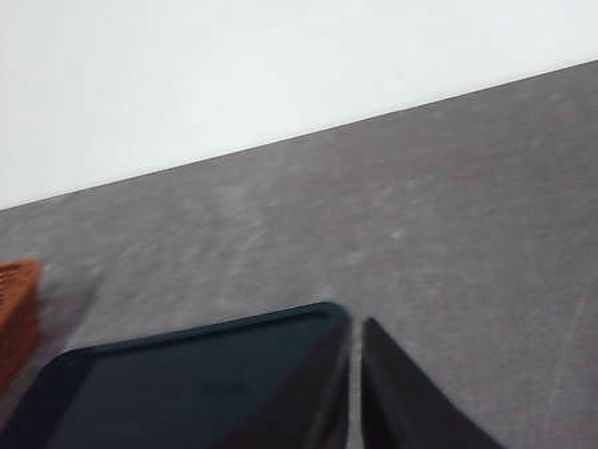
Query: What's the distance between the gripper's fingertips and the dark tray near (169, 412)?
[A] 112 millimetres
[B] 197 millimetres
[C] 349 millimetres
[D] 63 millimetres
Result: [C]
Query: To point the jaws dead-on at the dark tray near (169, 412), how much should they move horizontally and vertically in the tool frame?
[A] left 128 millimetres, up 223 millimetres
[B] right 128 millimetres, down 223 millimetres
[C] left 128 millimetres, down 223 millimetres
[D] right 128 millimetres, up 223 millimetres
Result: [C]
